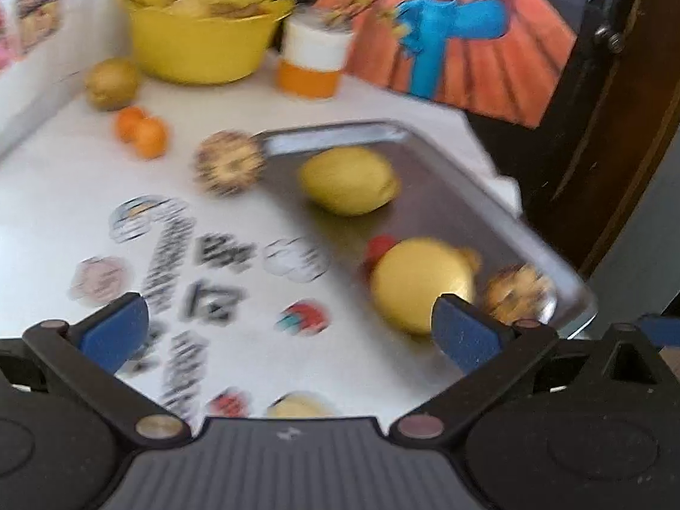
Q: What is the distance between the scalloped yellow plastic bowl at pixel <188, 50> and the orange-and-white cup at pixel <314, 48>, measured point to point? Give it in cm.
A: ~14.3 cm
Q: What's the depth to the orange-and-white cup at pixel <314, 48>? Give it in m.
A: The depth is 0.490 m.
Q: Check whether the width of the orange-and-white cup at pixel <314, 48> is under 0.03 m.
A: No
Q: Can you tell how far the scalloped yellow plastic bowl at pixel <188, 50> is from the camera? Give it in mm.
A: I'd estimate 451 mm.
